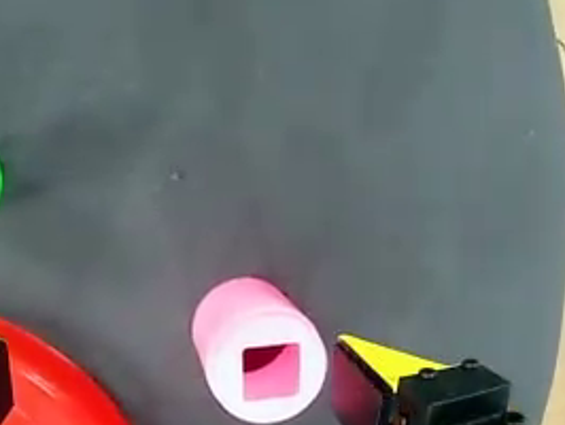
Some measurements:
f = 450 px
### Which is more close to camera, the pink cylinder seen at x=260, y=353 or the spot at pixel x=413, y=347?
pink cylinder seen at x=260, y=353

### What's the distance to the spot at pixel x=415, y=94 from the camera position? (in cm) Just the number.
18.8

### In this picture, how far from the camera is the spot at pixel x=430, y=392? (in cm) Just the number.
7.5

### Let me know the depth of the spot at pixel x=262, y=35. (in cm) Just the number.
17.3

